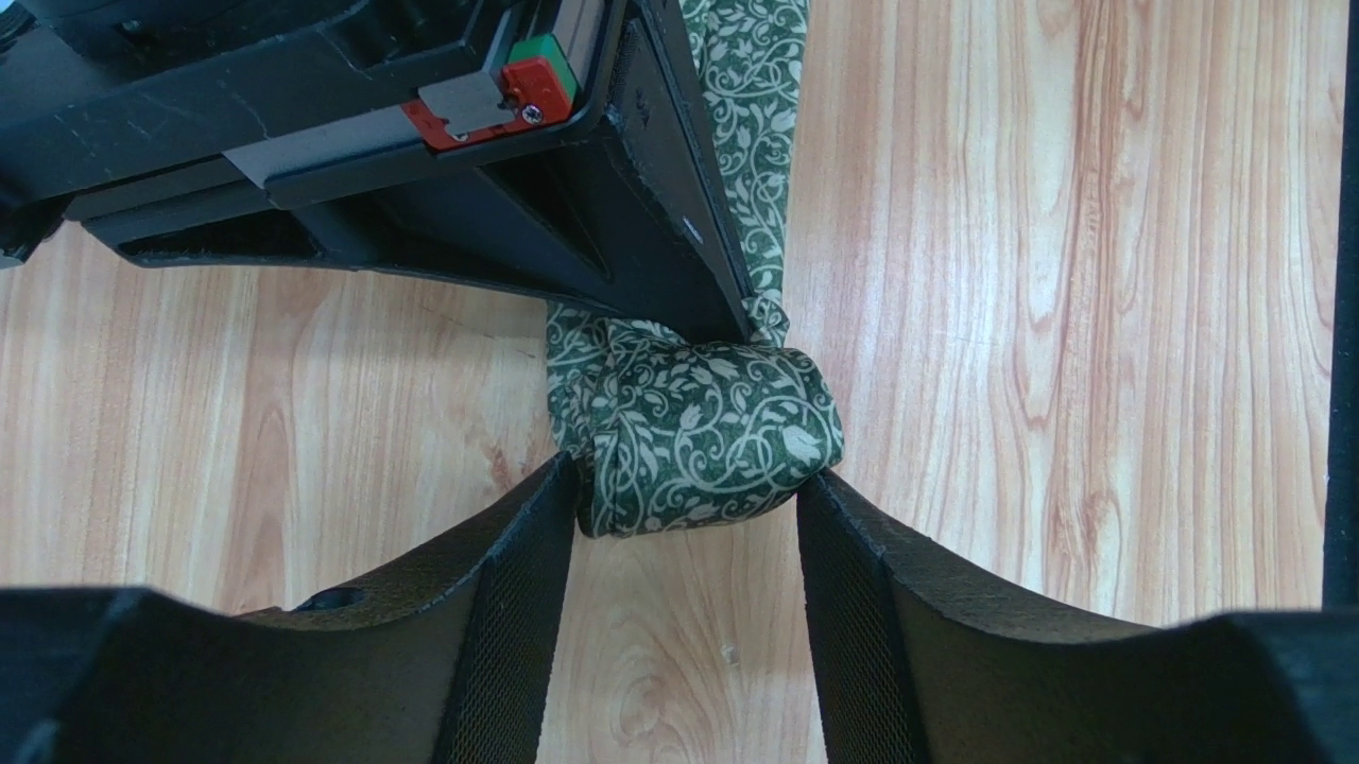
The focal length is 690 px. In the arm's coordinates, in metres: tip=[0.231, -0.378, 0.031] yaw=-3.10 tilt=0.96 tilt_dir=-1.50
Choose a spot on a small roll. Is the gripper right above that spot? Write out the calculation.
Small roll: at (703, 437)
Spot straight below the gripper: (685, 476)
Offset right in the image ≈ 0.004 m
Offset up in the image ≈ 0.009 m
Image right, in the arm's axes = (cos(yaw), sin(yaw)) = (cos(-3.10), sin(-3.10)) = (-0.999, -0.042)
Image up, in the arm's axes = (-sin(yaw), cos(yaw)) = (0.042, -0.999)
Move = offset right · image right + offset up · image up = 0.004 · (-0.999, -0.042) + 0.009 · (0.042, -0.999) = (-0.004, -0.009) m
Goal = tip + move = (0.231, -0.378) + (-0.004, -0.009) = (0.227, -0.387) m
Length of the move = √((-0.004)² + (-0.009)²) = 0.010 m
Lined up (within 0.02 m)? 0.010 < 0.02, so yes
